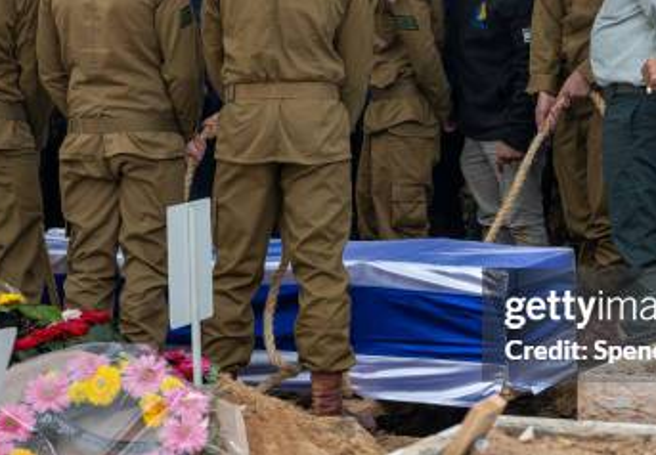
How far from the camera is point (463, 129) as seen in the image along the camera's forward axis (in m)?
17.9

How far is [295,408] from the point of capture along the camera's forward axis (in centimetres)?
1307

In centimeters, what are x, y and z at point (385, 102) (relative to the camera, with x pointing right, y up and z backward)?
(27, 58, -1741)

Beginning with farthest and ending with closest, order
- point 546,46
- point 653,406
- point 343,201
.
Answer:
1. point 546,46
2. point 343,201
3. point 653,406

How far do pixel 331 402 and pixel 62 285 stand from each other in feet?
10.4

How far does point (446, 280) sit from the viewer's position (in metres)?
14.0

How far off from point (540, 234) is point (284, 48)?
4.43 meters

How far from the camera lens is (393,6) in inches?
669

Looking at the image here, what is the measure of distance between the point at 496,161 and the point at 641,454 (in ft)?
32.0

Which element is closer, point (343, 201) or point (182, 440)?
point (182, 440)

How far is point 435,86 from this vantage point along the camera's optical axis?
17248mm

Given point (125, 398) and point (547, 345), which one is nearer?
point (125, 398)

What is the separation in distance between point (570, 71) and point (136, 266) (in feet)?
10.7

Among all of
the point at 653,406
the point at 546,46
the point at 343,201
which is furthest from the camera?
the point at 546,46

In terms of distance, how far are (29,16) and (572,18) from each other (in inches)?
108

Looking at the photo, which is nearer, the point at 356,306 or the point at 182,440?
the point at 182,440

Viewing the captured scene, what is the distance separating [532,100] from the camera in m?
17.6

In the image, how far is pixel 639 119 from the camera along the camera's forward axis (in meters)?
15.1

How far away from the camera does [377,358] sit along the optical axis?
14.3m

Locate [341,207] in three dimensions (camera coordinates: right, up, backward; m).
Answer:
(0.05, 0.07, -13.71)

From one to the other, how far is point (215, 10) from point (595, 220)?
10.8 ft

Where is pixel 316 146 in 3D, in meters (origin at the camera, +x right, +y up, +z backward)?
(-0.04, 0.29, -13.57)

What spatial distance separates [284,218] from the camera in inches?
551
